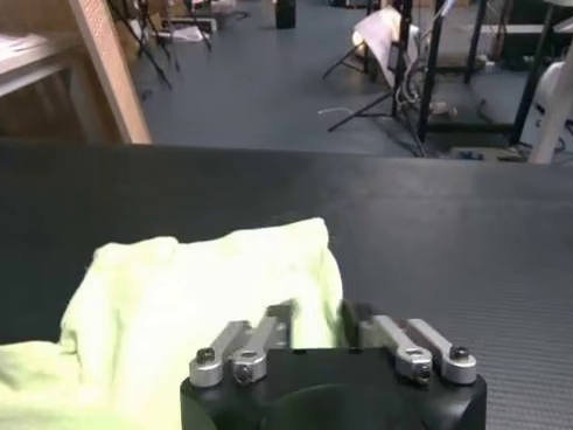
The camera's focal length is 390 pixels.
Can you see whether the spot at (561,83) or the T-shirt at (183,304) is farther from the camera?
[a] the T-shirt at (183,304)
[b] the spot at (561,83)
[b]
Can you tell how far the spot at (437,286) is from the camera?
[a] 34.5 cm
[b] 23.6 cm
[b]
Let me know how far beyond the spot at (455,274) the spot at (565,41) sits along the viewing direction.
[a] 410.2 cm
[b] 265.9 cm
[b]
